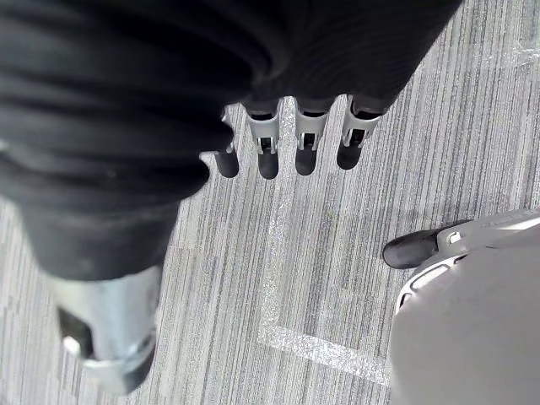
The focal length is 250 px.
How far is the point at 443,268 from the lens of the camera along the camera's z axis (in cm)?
20.0

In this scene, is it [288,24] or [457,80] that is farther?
[457,80]

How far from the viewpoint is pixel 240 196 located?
0.682 metres

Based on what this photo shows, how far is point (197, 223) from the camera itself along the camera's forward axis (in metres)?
0.734

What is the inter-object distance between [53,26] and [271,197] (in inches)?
24.08

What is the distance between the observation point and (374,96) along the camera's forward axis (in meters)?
0.086

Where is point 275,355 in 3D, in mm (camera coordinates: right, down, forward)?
(30, 351, 623)

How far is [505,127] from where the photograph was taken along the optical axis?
0.470 meters

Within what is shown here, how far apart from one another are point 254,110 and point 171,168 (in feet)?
0.243

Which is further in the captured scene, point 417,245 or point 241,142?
point 241,142

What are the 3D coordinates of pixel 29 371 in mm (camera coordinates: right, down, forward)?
(-945, 646, 1006)

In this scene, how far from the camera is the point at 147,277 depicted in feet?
0.214

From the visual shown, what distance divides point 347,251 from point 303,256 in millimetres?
101

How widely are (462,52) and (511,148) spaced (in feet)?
0.702

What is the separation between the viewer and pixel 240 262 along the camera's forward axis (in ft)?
2.206

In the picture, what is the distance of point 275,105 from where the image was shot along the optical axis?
4.46 inches

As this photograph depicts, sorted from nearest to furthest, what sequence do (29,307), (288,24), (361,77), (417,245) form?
(288,24) → (361,77) → (417,245) → (29,307)

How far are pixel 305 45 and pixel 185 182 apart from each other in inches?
1.74

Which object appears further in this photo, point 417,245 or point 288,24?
point 417,245

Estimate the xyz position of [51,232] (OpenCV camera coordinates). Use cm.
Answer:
(-4.4, 0.4, 5.2)

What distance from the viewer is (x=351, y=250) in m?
0.563

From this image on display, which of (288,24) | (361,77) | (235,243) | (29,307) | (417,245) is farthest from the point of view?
(29,307)

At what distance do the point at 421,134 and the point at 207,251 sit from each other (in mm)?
585
